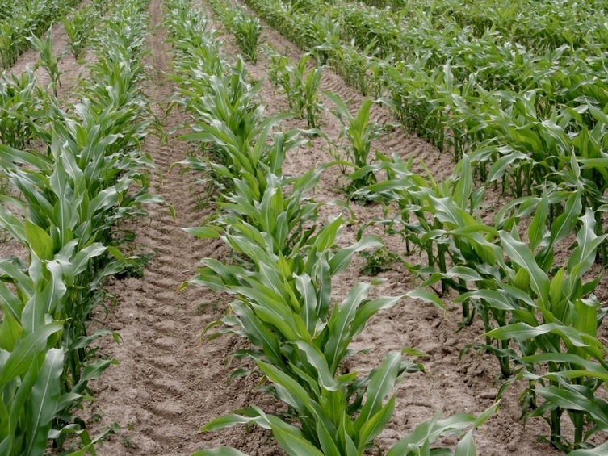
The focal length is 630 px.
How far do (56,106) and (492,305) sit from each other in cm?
359

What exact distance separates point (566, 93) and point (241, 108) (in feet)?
7.87

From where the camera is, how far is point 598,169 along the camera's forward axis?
3194mm

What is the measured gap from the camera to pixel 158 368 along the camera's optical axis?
3.16 meters

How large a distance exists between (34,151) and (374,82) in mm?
4194

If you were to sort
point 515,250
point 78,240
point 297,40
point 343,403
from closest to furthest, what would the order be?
point 343,403 < point 515,250 < point 78,240 < point 297,40

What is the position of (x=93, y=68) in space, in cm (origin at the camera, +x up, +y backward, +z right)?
(155, -607, -205)

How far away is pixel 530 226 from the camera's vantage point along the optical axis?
2.71m

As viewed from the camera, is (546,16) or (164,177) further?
(546,16)

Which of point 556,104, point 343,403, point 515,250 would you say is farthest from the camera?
point 556,104

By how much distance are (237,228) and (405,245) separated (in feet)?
4.68

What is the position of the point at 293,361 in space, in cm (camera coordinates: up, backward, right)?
(-50, -232, -4)

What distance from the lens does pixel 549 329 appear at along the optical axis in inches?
80.4

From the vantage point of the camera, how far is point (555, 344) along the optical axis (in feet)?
7.43

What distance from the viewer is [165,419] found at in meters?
2.83

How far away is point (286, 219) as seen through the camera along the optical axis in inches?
123

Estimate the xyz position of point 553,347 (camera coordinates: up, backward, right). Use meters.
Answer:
(-0.43, -2.26, 0.90)

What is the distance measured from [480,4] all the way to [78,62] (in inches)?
259

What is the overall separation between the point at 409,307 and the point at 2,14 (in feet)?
33.5

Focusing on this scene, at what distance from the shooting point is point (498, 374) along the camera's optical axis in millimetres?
2673

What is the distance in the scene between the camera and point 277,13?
1142 centimetres

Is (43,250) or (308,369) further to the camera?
(43,250)

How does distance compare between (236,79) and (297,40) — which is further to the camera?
(297,40)
